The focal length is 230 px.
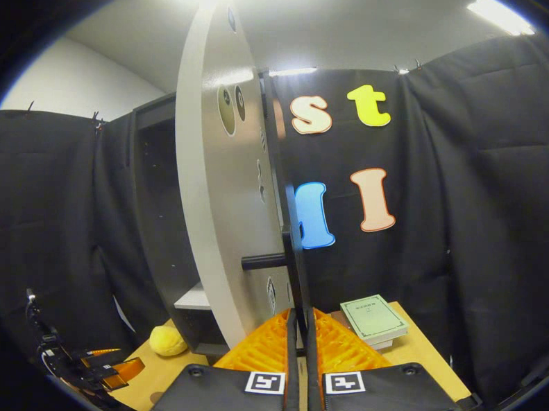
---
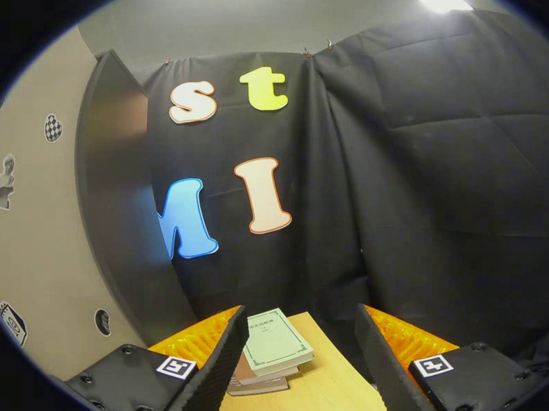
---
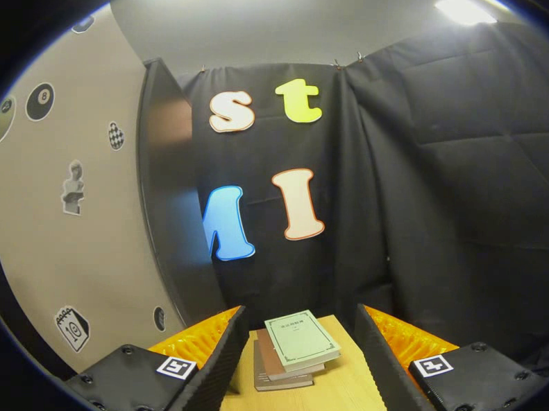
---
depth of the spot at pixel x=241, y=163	83.8cm
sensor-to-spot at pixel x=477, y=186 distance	42.5cm
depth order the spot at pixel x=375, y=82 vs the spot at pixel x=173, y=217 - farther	the spot at pixel x=375, y=82
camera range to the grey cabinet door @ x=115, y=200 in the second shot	33.4cm
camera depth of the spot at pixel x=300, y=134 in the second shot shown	84.5cm
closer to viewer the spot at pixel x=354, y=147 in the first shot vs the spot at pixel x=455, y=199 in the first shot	the spot at pixel x=455, y=199 in the first shot
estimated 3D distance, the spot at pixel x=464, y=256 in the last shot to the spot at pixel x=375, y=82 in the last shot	83.0cm
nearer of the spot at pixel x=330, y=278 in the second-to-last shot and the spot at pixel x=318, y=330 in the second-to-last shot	the spot at pixel x=318, y=330 in the second-to-last shot
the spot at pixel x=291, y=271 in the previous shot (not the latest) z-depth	85.4cm
